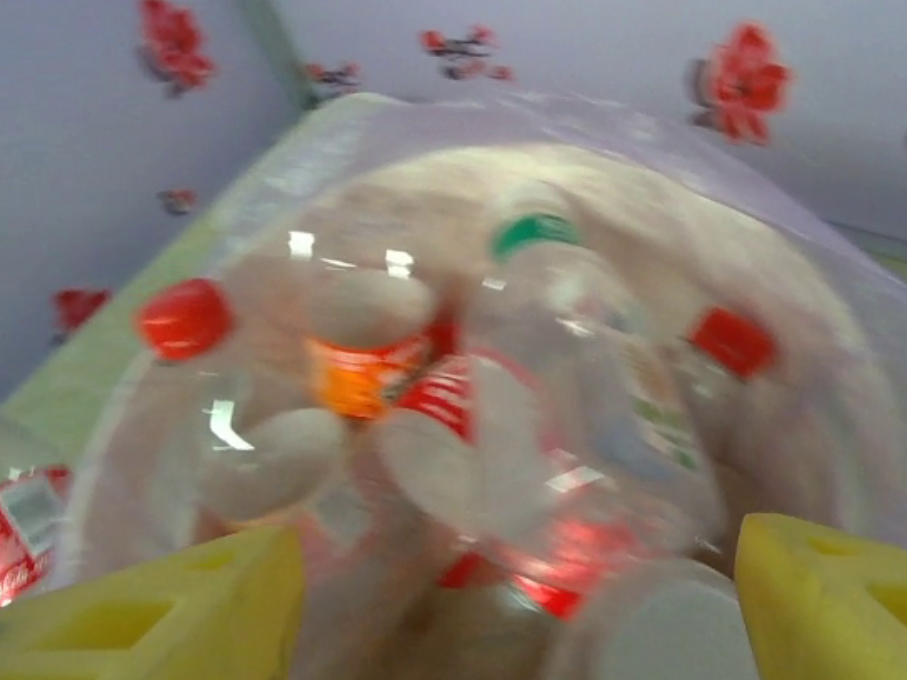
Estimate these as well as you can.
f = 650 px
Which sideways move, left or right, gets the gripper away from the lid at pixel 185,320?
Right
Could you check whether the gripper is right or left of the red label at pixel 14,517 in this image?
Right
How must the lid at pixel 185,320 translate in the camera frame (left/right, up/down, forward/back) to arrive where the bottle at pixel 596,472 is?
Right: 13.5 centimetres, down: 4.1 centimetres, back: 4.0 centimetres
To place the red label at pixel 14,517 at the lid at pixel 185,320, would a person move it down or up in the picture?
Up
